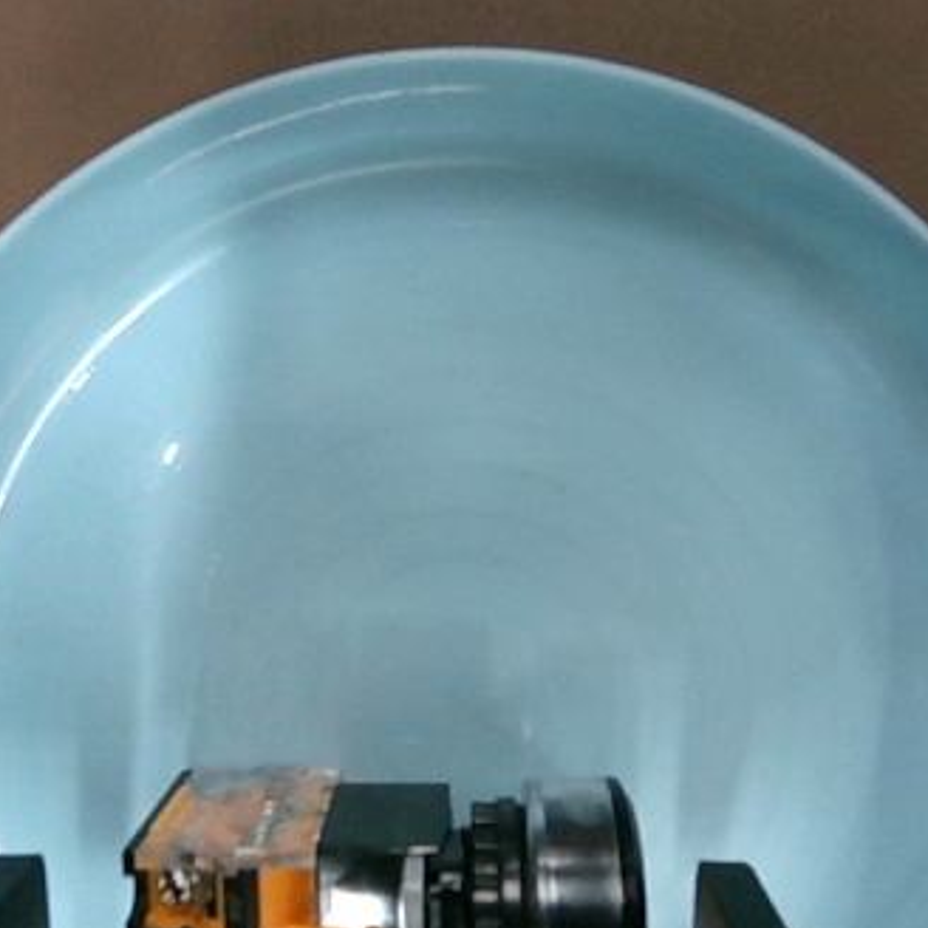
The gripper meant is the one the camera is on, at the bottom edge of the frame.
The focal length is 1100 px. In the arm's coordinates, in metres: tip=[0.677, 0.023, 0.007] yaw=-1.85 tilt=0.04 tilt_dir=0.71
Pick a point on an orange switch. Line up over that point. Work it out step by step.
Orange switch: pixel (372, 918)
Going straight down, the gripper lands at: (370, 921)
Error right in the image: about 0.003 m
Error up in the image: about 0.014 m
Image right, in the arm's axes = (cos(yaw), sin(yaw)) = (cos(-1.85), sin(-1.85)) = (-0.276, -0.961)
Image up, in the arm's axes = (-sin(yaw), cos(yaw)) = (0.961, -0.276)
Move = error right * image right + error up * image up = 0.003 * (-0.276, -0.961) + 0.014 * (0.961, -0.276) = (0.013, -0.007) m
Goal = tip + move = (0.677, 0.023) + (0.013, -0.007) = (0.690, 0.016) m
Distance to move = sqrt(0.013^2 + (-0.007)^2) = 0.015 m
Lined up already (within 0.02 m)? 0.015 < 0.02, so yes
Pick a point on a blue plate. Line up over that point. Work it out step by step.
Blue plate: pixel (459, 383)
Going straight down, the gripper lands at: (370, 921)
Error right in the image: about 0.014 m
Error up in the image: about 0.080 m
Image right, in the arm's axes = (cos(yaw), sin(yaw)) = (cos(-1.85), sin(-1.85)) = (-0.276, -0.961)
Image up, in the arm's axes = (-sin(yaw), cos(yaw)) = (0.961, -0.276)
Move = error right * image right + error up * image up = 0.014 * (-0.276, -0.961) + 0.080 * (0.961, -0.276) = (0.073, -0.036) m
Goal = tip + move = (0.677, 0.023) + (0.073, -0.036) = (0.750, -0.013) m
Distance to move = sqrt(0.073^2 + (-0.036)^2) = 0.081 m
Lined up already (within 0.02 m)? 0.081 >= 0.02, so no
